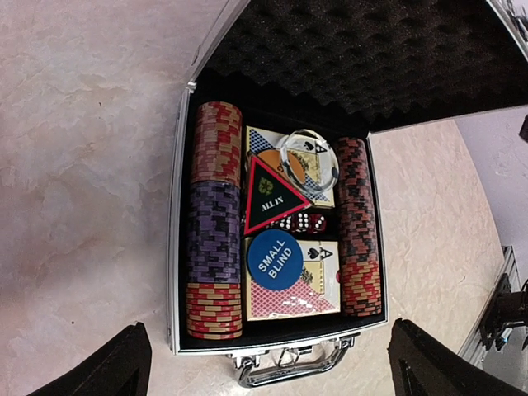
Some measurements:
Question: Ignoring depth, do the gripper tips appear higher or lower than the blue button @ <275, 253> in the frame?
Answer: Lower

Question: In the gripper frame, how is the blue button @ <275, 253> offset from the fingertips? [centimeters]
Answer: 0.8 to the right / 4.9 down / 11.9 forward

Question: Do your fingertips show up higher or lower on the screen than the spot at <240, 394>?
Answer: Higher

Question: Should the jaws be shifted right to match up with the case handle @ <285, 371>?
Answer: Yep

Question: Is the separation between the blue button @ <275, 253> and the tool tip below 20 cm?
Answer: Yep

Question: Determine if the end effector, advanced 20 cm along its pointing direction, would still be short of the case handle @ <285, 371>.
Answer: Nope

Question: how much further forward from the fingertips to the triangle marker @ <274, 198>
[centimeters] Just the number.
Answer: 14.0

